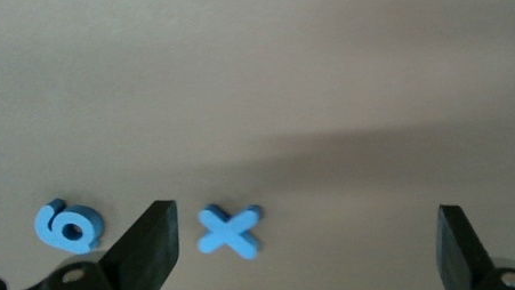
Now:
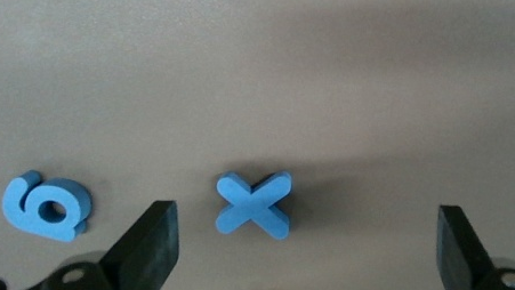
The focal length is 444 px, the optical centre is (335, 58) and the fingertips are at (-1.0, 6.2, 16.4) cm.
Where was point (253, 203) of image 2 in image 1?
[228, 230]
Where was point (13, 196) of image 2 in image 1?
[42, 219]
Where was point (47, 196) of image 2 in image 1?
[68, 220]
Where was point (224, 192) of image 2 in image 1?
[204, 221]
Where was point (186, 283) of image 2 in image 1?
out of view
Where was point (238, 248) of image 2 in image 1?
[215, 264]
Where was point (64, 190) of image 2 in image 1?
[81, 215]
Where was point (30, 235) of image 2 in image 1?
[56, 249]
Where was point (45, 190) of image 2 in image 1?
[67, 215]
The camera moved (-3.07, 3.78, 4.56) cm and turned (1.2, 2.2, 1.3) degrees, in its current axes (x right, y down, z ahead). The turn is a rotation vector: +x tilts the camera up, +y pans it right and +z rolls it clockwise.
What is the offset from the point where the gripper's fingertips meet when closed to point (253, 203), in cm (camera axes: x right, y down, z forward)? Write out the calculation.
In image 1: (228, 230)
Lens distortion: small
Corrected for the turn = (228, 230) rotated by (-1.2, -2.2, -1.3) degrees = (213, 245)
Shift in y = 245 - 203 = 42 px
Pixels from centre = 245 - 58 = 187 px
Depth = (focal length * move down - pixels from centre * move ahead) / shift = (444 * 3.78 - 187 * 4.56) / 42 = (1678.32 - 852.72) / 42 = 825.6 / 42 = 19.7 cm
Right of the camera = (x - centre x) * depth / focal length = (253 - 335) * 19.7 / 444 = -3.6 cm
Down from the camera = (y - centre y) * depth / focal length = (203 - 58) * 19.7 / 444 = 6.4 cm
From the fingertips = (right, down, depth) - fingertips = (-3.6, 6.4, 19.7) - (-1.0, 6.2, 16.4) = (-2.6, 0.2, 3.3) cm
If I closed now, would that point be between the fingertips? no
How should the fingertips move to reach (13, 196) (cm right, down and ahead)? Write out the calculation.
In image 1: (42, 219)
Lens distortion: small
Corrected for the turn = (42, 219) rotated by (-1.2, -2.2, -1.3) degrees = (18, 241)
Shift in y = 241 - 196 = 45 px
Pixels from centre = 241 - 58 = 183 px
Depth = (focal length * move down - pixels from centre * move ahead) / shift = (444 * 3.78 - 183 * 4.56) / 45 = (1678.32 - 834.48) / 45 = 843.84 / 45 = 18.8 cm
Right of the camera ~ -13.8 cm
Down from the camera ~ 5.9 cm
From the fingertips = (right, down, depth) - fingertips = (-13.8, 5.9, 18.8) - (-1.0, 6.2, 16.4) = (-12.8, -0.3, 2.4) cm
If I closed now, would that point be between the fingertips? no
